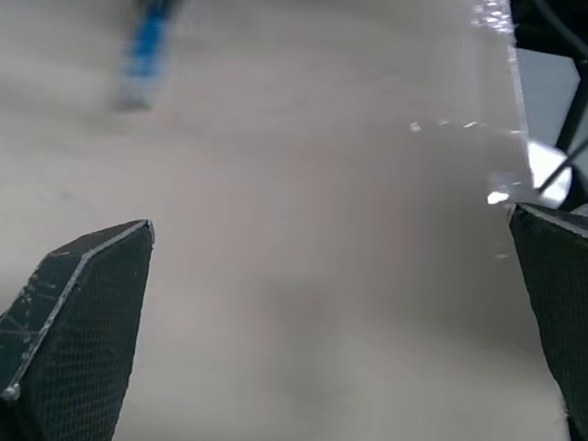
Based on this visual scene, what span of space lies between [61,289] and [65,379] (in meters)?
0.011

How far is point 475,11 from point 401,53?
0.218 ft

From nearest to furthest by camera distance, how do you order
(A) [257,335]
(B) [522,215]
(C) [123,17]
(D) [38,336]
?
(D) [38,336] → (B) [522,215] → (A) [257,335] → (C) [123,17]

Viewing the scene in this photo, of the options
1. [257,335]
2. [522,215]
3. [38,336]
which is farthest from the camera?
[257,335]

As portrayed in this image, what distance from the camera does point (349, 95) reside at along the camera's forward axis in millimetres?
224

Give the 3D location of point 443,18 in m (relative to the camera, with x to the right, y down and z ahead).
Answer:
(0.079, -0.108, 0.269)

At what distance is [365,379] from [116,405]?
8.8 cm

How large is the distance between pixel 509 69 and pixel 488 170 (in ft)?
0.238

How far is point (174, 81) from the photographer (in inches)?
8.15

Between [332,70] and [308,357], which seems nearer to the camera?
[308,357]

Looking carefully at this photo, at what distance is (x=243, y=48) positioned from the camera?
0.733ft

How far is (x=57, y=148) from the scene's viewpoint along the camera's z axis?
181mm

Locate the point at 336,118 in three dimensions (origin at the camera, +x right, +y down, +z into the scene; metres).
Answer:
(0.018, -0.043, 0.215)

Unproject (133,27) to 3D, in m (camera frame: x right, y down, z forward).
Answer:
(-0.069, -0.083, 0.217)

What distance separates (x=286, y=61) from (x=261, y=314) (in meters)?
0.121

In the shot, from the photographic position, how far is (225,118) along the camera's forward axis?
0.662ft

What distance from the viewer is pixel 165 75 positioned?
0.207 metres

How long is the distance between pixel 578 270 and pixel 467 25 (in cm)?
22.8

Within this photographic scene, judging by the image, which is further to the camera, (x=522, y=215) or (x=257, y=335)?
(x=257, y=335)

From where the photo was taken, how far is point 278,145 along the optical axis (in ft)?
0.657

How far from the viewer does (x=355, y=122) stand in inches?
8.53

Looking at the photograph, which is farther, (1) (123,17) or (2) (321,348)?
(1) (123,17)

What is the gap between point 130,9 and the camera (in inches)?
8.73
